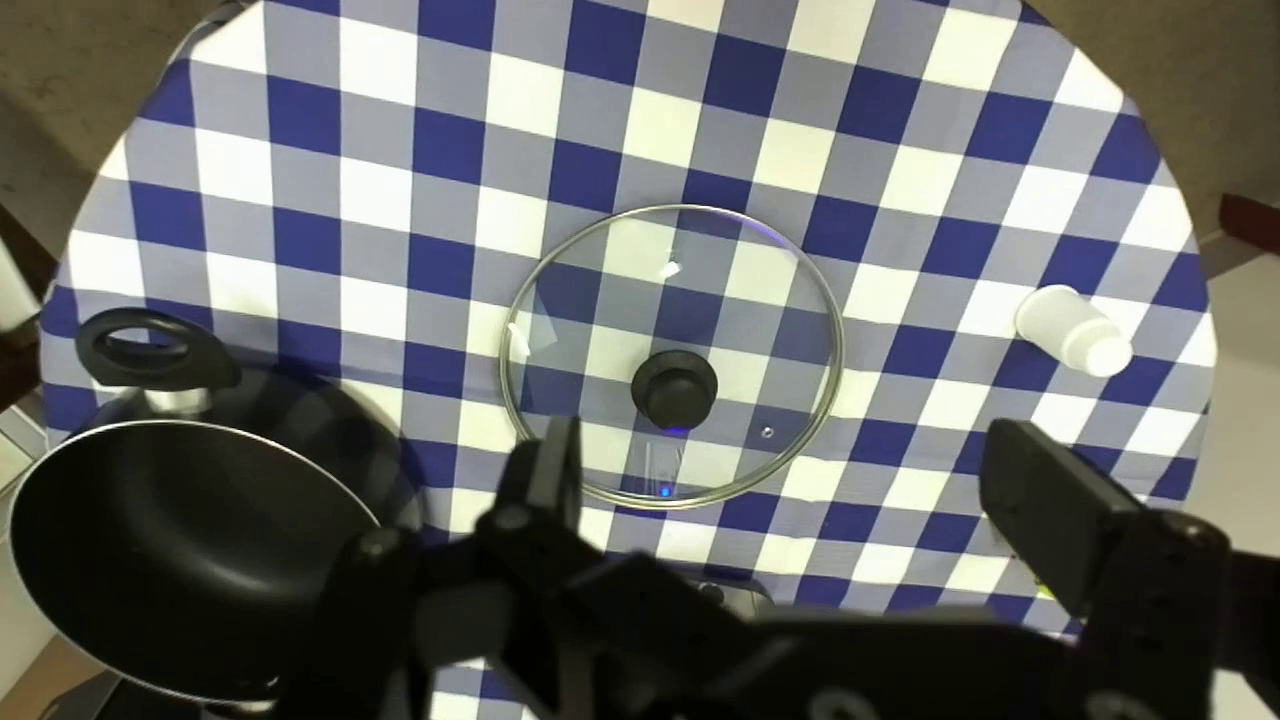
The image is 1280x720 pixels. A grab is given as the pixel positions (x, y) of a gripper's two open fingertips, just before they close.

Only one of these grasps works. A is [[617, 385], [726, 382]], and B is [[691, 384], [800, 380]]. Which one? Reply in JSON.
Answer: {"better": "A", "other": "finger_hits_object"}

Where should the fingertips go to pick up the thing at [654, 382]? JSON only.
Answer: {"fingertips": [[615, 385], [728, 371]]}

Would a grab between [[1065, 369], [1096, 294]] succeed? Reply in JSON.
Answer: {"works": true}

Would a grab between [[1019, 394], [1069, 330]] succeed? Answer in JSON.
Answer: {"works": false, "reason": "finger_hits_object"}

